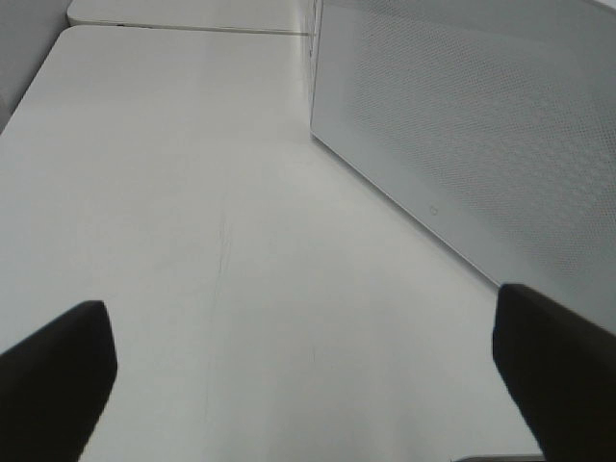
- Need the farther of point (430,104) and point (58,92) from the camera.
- point (58,92)
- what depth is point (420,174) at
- 424 mm
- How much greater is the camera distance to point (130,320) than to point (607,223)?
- 75 mm
